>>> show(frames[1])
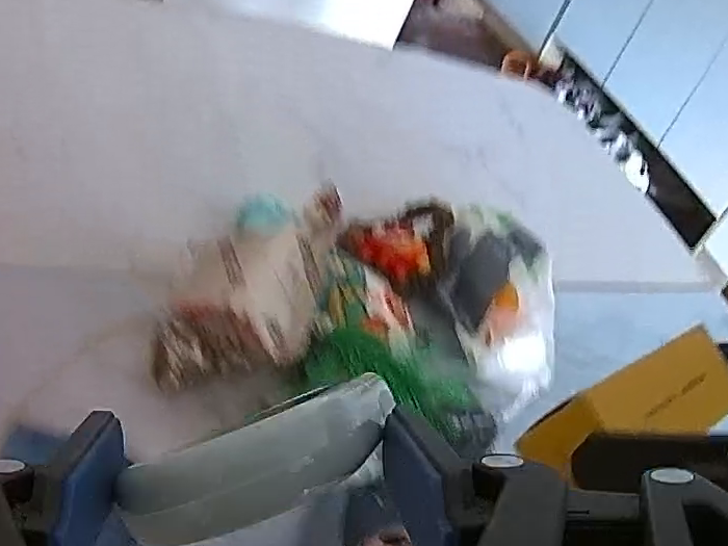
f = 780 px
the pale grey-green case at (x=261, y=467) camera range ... 125 millimeters
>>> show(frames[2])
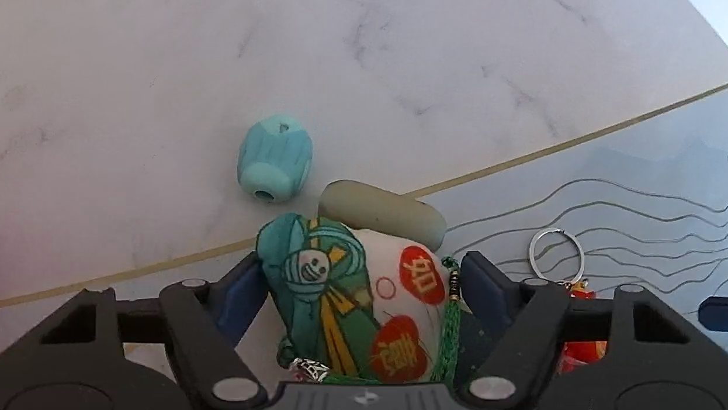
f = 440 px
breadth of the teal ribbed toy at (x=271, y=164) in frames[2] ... 32 millimeters
